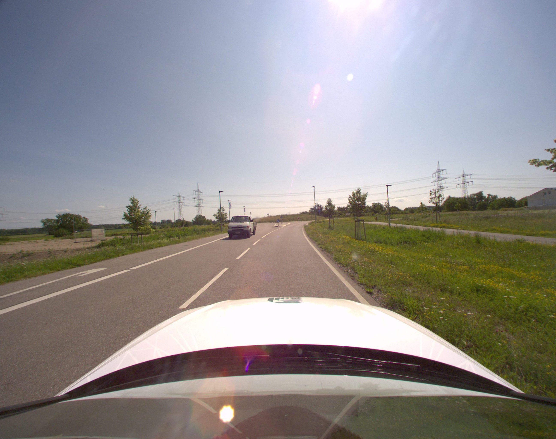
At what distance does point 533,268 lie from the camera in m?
6.99

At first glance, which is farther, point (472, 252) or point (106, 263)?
point (472, 252)

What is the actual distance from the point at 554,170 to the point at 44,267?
48.3 feet

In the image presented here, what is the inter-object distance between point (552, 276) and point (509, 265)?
5.52 ft

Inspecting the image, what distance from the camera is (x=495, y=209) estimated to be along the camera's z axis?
42.5 m

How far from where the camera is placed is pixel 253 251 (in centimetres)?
971

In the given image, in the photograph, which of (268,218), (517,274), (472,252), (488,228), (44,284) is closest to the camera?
(44,284)

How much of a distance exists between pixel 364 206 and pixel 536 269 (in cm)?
949

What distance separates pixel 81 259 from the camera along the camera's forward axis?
9087mm

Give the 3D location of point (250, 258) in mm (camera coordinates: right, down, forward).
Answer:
(-1223, 1548, 8185)

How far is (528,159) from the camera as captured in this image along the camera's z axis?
4.37 m

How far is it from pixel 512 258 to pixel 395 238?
6.75 meters

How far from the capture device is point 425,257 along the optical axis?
351 inches

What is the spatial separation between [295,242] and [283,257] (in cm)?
489

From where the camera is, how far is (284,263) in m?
7.03

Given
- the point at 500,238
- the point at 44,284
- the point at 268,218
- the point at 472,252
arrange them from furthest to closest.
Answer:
1. the point at 268,218
2. the point at 500,238
3. the point at 472,252
4. the point at 44,284

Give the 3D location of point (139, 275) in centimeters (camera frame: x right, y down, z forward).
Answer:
(-409, 163, 597)

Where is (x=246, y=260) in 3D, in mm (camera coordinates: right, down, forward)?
(-1299, 1538, 7593)

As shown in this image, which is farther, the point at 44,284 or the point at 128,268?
the point at 128,268

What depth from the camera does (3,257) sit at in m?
21.0

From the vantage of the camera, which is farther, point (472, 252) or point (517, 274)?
point (472, 252)

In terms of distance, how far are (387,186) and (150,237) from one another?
3220 cm

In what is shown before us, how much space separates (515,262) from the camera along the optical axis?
7.61 metres
